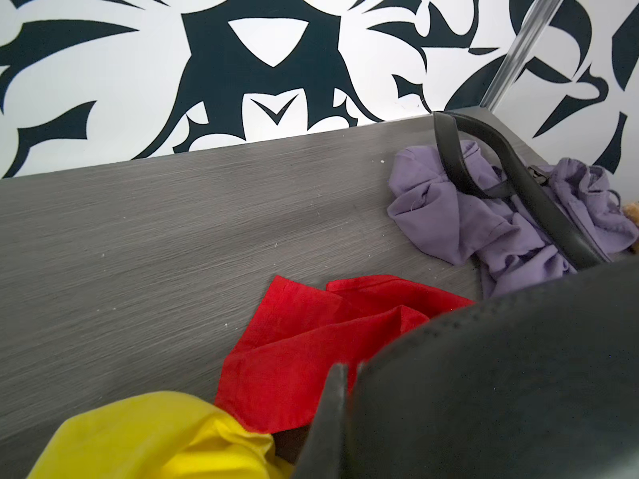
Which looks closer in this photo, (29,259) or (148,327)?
(148,327)

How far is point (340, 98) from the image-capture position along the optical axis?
1.749ft

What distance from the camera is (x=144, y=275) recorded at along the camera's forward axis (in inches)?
13.69

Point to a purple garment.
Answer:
(453, 216)

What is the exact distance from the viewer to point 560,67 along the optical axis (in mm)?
536

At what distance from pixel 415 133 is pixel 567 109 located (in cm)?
34.9

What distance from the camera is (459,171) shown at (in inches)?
15.26

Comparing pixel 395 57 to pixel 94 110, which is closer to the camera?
pixel 94 110

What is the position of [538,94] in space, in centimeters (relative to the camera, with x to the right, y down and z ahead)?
(53.2, -33.0, 59.1)

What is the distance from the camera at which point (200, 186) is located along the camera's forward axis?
1.426ft

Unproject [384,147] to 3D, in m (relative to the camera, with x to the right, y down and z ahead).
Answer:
(0.137, -0.178, 0.537)

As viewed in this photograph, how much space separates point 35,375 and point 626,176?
0.954 meters

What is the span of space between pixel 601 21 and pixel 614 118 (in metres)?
0.178

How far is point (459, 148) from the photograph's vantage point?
37.9cm

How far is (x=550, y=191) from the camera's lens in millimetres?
446

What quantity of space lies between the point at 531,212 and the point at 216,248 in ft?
1.554

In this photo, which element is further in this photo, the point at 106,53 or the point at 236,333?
the point at 106,53

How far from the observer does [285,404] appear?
25.4 cm
